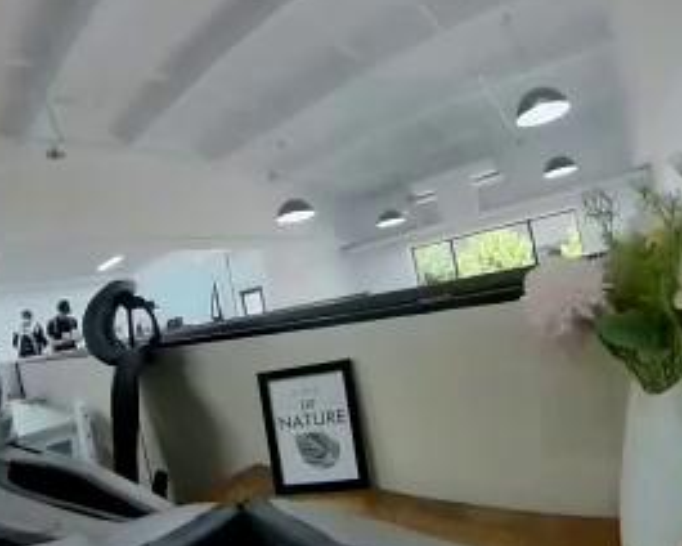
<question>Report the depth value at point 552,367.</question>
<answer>Along the camera's viewing axis, point 552,367 is 1.5 feet out.</answer>
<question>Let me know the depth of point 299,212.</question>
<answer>From the viewpoint of this photo, point 299,212 is 16.4 feet away.</answer>
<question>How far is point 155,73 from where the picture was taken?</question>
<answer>From the lens, point 155,73 is about 11.3 feet away.</answer>
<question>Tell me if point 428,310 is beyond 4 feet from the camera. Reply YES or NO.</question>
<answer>NO</answer>
